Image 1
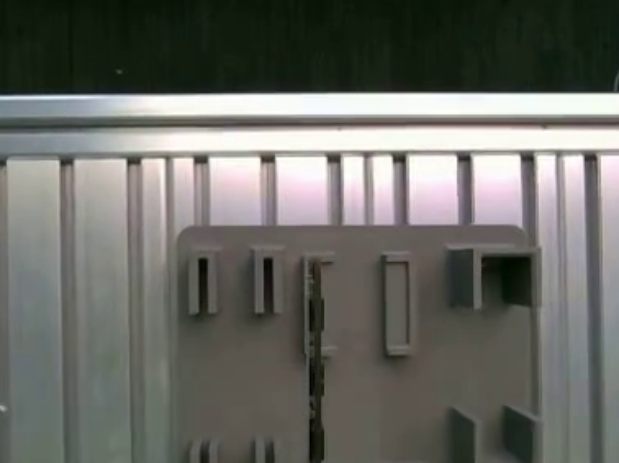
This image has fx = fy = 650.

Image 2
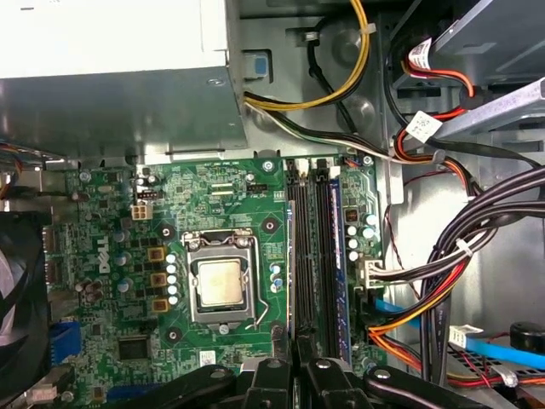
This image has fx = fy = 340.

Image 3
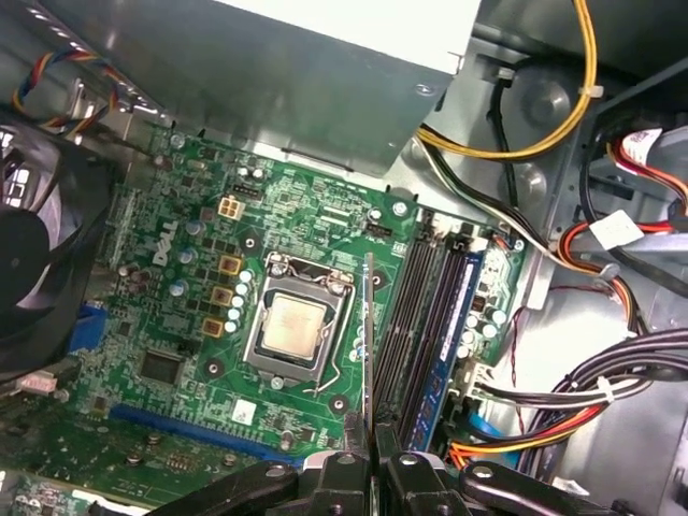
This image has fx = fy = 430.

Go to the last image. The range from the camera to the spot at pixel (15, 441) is 188 mm.
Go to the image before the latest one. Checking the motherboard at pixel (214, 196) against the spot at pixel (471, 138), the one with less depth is the spot at pixel (471, 138).
